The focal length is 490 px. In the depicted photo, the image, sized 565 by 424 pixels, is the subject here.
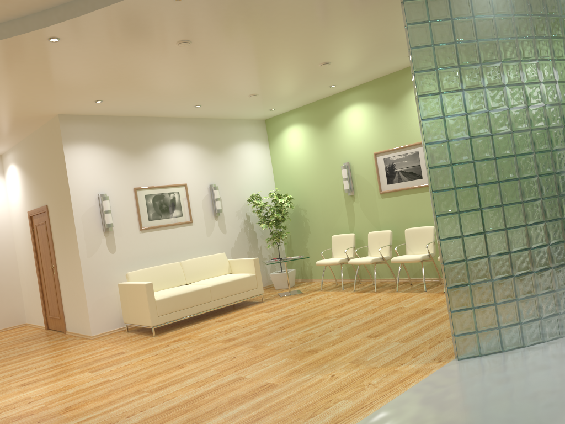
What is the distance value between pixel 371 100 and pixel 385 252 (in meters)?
2.52

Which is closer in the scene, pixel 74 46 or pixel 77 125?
pixel 74 46

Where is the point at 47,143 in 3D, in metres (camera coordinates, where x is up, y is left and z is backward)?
(1.06, 3.67, -7.64)

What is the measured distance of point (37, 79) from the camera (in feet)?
18.4

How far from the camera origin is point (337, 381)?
3.98 m

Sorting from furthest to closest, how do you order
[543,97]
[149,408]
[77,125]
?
1. [77,125]
2. [543,97]
3. [149,408]

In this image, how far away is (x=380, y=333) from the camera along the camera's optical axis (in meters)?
5.17

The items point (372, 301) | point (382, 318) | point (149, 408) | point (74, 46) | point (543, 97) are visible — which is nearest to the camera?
point (149, 408)

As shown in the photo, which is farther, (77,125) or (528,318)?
(77,125)

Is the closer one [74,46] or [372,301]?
[74,46]

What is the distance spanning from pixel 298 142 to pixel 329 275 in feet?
8.55

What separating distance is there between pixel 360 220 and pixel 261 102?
8.73 feet

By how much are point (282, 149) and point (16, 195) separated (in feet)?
16.7

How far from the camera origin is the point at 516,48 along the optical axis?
4191mm

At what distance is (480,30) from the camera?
13.5ft

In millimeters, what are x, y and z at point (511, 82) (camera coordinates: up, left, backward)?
(1100, -1949, -4159)

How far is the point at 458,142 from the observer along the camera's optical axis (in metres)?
4.04

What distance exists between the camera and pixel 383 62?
708 cm

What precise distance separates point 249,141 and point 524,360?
688 centimetres

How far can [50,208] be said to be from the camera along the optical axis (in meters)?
7.86

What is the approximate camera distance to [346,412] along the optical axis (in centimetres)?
336

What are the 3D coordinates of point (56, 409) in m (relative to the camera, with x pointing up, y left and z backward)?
(-1.75, 2.00, -4.32)

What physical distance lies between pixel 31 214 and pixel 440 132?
729cm
